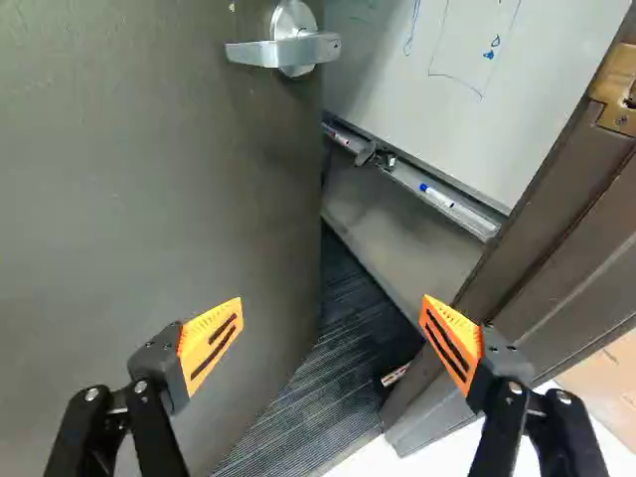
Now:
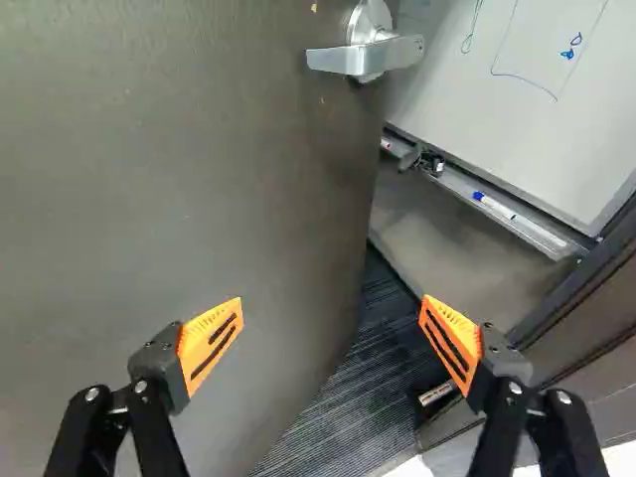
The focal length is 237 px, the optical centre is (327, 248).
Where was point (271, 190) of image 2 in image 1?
[206, 177]
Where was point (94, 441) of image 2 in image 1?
on the gripper
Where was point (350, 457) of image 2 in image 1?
[318, 442]
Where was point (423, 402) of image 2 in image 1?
[385, 384]
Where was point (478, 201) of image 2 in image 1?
[424, 192]
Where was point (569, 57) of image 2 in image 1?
[490, 57]
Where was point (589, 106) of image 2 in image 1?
[508, 103]
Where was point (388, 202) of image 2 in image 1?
[353, 197]
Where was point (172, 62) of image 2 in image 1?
[90, 56]
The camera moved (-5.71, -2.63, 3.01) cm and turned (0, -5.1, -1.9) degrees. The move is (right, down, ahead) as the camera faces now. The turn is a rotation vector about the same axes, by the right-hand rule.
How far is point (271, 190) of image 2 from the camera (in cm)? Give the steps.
In image 1: (206, 177)
Lens distortion: small
Without the rotation = (206, 177) rotated by (0, 5.1, 1.9) degrees = (234, 176)
Shift in x = 234 − 271 = -37 px
Pixels from centre = 234 − 327 = -93 px
Depth = (focal length × move right − pixels from centre × move ahead) ÷ shift = (237 × (-5.71) − (-93) × 3.01) ÷ (-37) = (-1353.27 − (-279.93)) ÷ (-37) = -1073.34 ÷ (-37) = 29.0 cm
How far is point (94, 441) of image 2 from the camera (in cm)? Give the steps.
In image 1: it moves with the camera, so can't triangulate
Depth ≈ 8.4 cm
